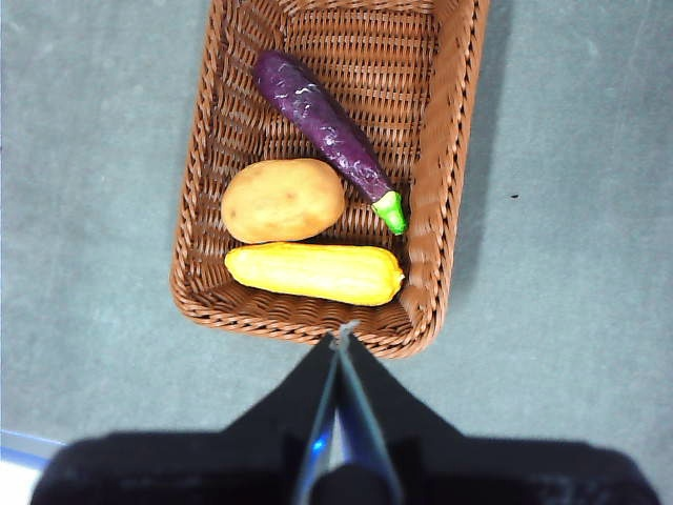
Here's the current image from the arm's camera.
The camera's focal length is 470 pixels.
Q1. From the camera, how far is the wicker basket at (x=448, y=159)?
A1. 0.310 metres

Q2. Distance of the point at (x=450, y=237) relative to the wicker basket at (x=448, y=159)?
A2. 0.051 metres

Q3. Say how far the point at (x=44, y=431) is from the point at (x=358, y=242).
A3. 0.329 metres

